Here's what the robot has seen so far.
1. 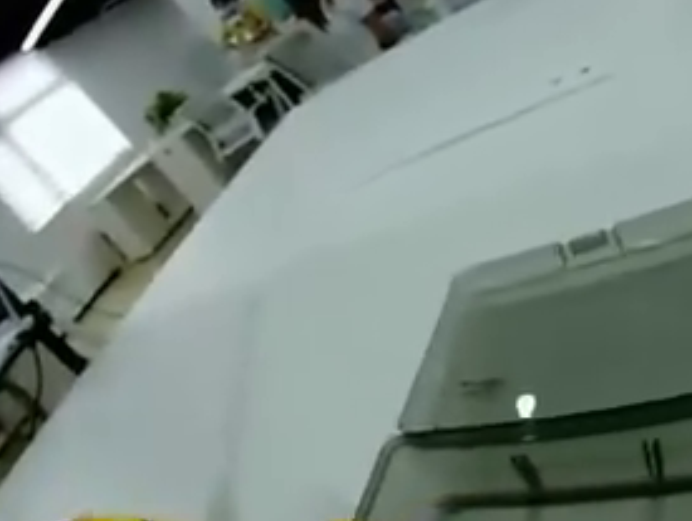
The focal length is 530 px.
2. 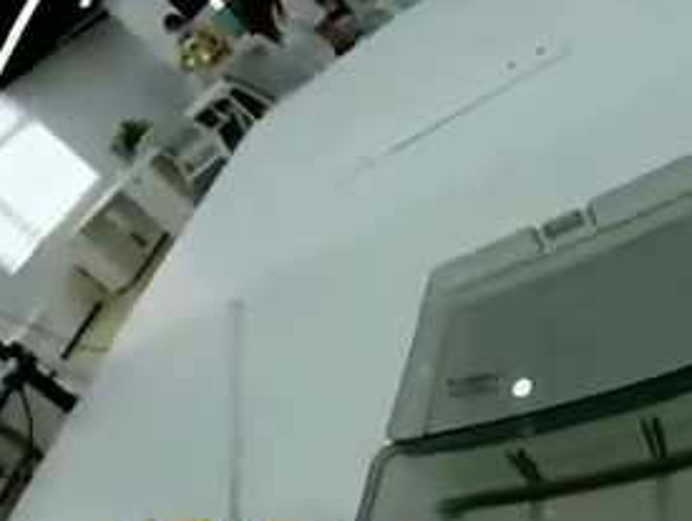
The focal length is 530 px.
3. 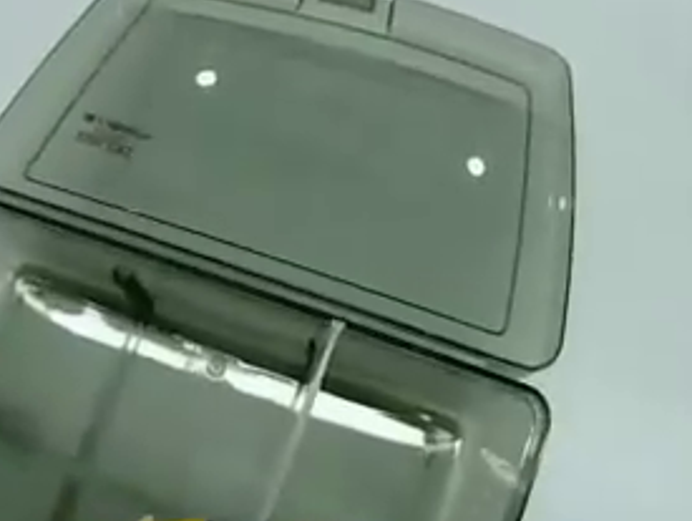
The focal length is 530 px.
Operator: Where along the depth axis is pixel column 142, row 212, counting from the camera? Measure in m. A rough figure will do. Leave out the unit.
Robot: 0.13
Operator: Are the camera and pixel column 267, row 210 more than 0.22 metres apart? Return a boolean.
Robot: False
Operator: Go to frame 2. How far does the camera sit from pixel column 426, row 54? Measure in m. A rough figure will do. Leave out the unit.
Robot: 0.70
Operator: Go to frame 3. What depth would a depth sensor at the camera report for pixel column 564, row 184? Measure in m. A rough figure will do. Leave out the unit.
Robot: 0.15
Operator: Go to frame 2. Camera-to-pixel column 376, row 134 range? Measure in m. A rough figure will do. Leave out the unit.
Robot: 0.62
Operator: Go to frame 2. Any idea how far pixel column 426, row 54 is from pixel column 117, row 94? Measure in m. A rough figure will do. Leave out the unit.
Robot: 5.43
